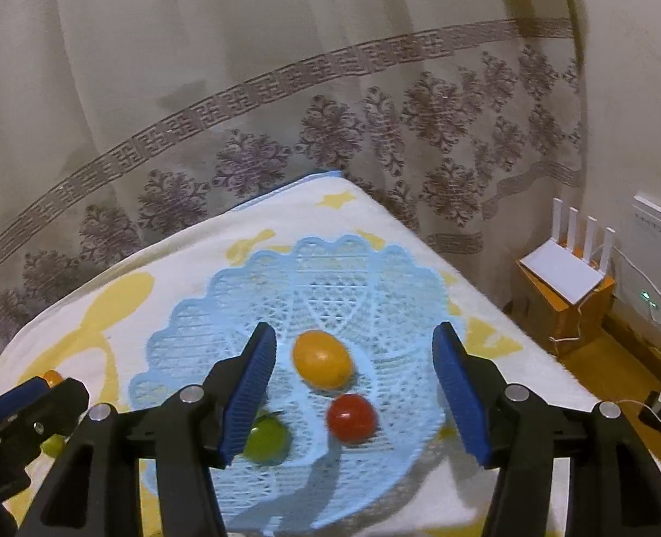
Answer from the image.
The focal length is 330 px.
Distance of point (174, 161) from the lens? about 19.5 inches
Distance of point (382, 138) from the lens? about 18.8 inches
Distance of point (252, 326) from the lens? about 10.4 inches
